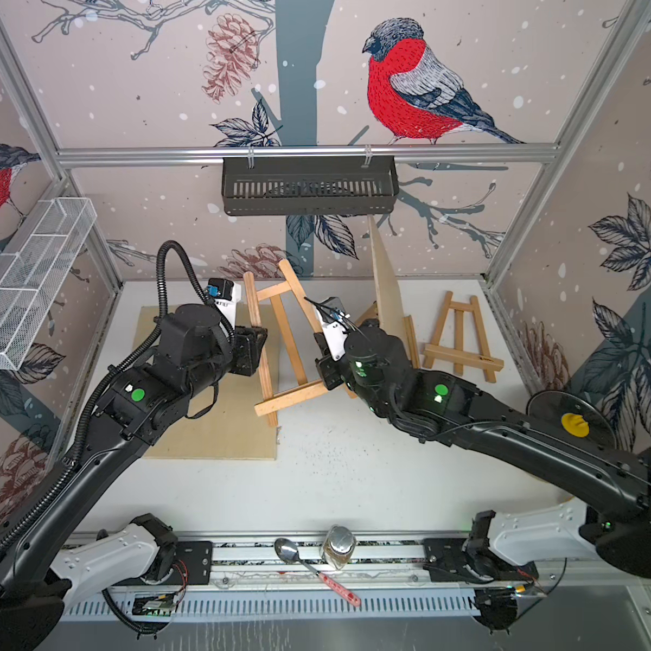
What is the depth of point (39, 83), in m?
0.828
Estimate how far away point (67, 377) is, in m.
1.019
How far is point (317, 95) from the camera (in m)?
0.876
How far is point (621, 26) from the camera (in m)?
0.747
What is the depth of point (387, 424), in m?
0.924
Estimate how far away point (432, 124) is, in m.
0.917
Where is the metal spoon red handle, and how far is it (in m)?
(286, 551), 0.752 m
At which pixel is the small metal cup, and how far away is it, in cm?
(339, 546), 67.0 cm
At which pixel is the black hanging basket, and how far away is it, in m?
(257, 186), 1.078 m
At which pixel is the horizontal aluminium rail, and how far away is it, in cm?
(368, 157), 91.6 cm
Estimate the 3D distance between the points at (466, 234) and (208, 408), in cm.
95.4
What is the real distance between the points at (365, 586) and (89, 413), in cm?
60.6
